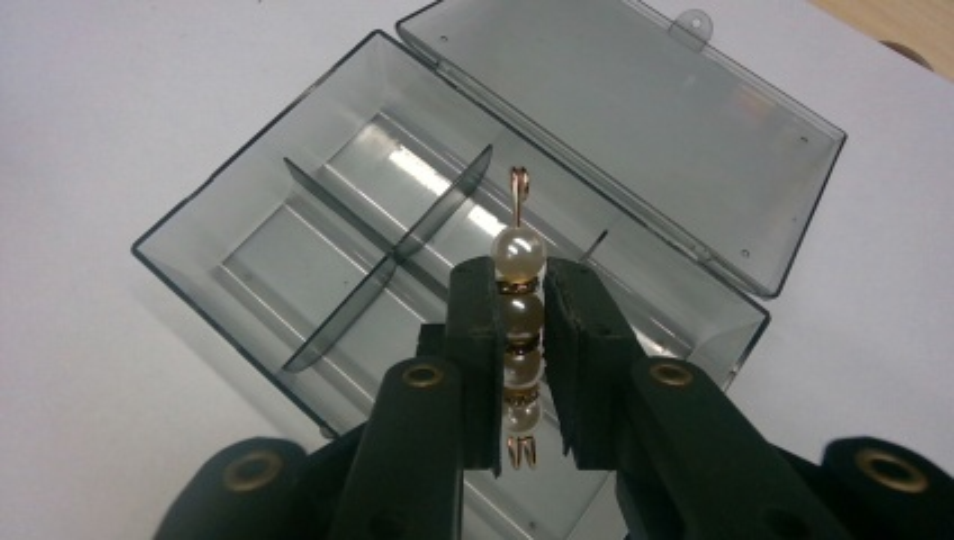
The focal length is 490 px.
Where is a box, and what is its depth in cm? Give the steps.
Position in the image: (678, 158)
Opposite edges: (133, 248), (832, 162)
Apparent size = √((832 - 133)² + (248 - 162)²) = 704 px
Physical size ≈ 29.3 cm
Depth = focal length × physical size / apparent size = 490 × 29.3 / 704 = 20.4 cm
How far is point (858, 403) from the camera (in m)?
0.20
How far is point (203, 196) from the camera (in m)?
0.17
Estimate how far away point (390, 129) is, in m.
0.23
